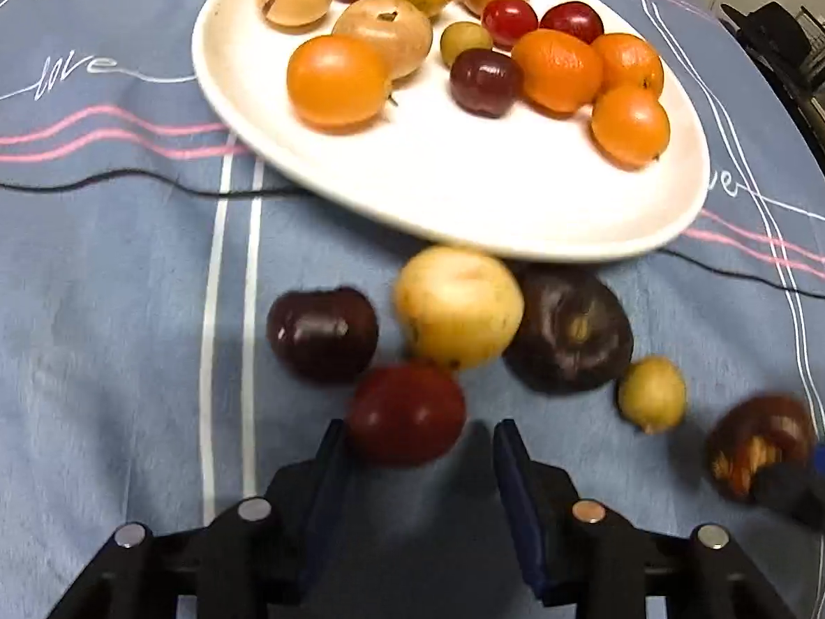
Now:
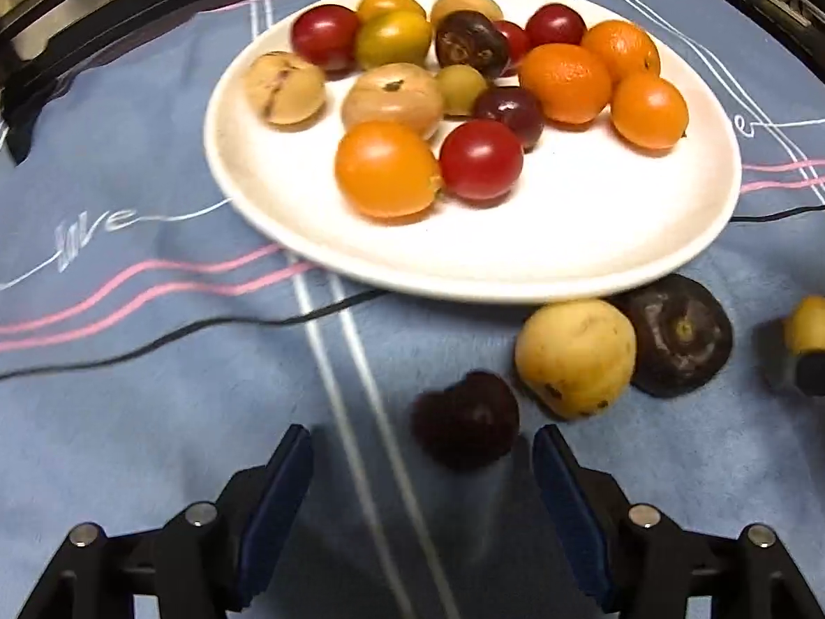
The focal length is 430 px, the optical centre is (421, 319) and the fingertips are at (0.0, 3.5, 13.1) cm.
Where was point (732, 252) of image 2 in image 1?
[666, 285]
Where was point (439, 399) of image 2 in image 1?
[300, 299]
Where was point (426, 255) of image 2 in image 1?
[346, 167]
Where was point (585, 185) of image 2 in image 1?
[536, 165]
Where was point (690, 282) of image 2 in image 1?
[603, 288]
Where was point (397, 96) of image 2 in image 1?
[385, 25]
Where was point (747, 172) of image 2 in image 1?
[712, 222]
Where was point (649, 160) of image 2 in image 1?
[612, 169]
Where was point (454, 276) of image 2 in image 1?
[365, 192]
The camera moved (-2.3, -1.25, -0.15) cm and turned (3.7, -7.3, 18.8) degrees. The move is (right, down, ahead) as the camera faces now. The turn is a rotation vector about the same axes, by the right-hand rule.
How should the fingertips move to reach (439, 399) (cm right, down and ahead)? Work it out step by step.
Match in image 1: (300, 299)
Lens distortion: small
Without the rotation = (300, 299) rotated by (-3.7, 7.3, -18.8) degrees = (361, 357)
Parallax in x = 361 − 439 = -78 px
Pixels from centre = 361 − 421 = -60 px
Depth = (focal length × move right − pixels from centre × move ahead) ÷ parallax = (430 × (-2.3) − (-60) × (-0.15)) ÷ (-78) = (-989 − 9) ÷ (-78) = -998 ÷ (-78) = 12.8 cm
Right of the camera = (x − centre x) × depth ÷ focal length = (439 − 421) × 12.8 ÷ 430 = 0.5 cm
Down from the camera = (y − centre y) × depth ÷ focal length = (399 − 319) × 12.8 ÷ 430 = 2.4 cm
Offset = (right, down, depth) − fingertips = (0.5, 2.4, 12.8) − (0.0, 3.5, 13.1) = (0.5, -1.1, -0.3) cm
If I closed now, would that point be between the fingertips? maybe
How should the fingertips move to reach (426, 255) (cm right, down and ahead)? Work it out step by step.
Match in image 1: (346, 167)
Lens distortion: too large to triangulate
Depth ≈ 15.1 cm
Right of the camera = (x − centre x) × depth ÷ focal length = (426 − 421) × 15.1 ÷ 430 = 0.2 cm
Down from the camera = (y − centre y) × depth ÷ focal length = (255 − 319) × 15.1 ÷ 430 = -2.2 cm
Offset = (right, down, depth) − fingertips = (0.2, -2.2, 15.1) − (0.0, 3.5, 13.1) = (0.2, -5.7, 2.0) cm
If I closed now, would that point be between the fingertips? no
